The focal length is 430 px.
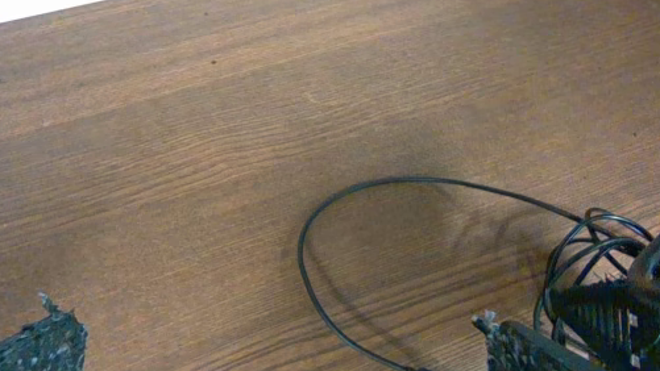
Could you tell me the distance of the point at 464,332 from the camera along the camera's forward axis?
1.038 feet

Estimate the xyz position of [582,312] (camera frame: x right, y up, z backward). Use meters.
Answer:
(0.143, -0.072, -0.252)

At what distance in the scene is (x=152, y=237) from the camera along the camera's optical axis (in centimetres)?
32.0

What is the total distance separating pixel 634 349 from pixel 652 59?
37.9cm

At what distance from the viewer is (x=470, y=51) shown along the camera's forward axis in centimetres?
45.0

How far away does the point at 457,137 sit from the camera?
0.397m

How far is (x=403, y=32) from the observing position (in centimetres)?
45.3

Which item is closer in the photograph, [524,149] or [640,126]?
[524,149]

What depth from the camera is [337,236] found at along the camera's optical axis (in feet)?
1.114

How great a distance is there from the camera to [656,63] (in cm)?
47.1

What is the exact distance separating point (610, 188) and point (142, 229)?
0.396m

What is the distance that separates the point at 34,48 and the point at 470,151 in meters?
0.424

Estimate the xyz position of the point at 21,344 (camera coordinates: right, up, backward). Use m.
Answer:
(-0.055, -0.028, -0.071)

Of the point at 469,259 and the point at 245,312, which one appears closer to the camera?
the point at 245,312

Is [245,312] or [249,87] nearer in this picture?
[245,312]

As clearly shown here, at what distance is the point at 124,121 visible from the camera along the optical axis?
1.198 feet

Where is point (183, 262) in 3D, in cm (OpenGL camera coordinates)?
(-11.1, -5.8, -31.4)

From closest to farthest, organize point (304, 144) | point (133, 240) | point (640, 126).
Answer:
point (133, 240) → point (304, 144) → point (640, 126)

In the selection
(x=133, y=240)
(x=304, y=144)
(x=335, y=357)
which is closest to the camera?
(x=335, y=357)

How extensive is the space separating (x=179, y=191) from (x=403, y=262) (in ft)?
0.615

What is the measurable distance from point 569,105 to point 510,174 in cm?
10.9

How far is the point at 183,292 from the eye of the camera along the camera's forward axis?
30.4cm

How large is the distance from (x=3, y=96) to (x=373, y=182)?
34.1 cm
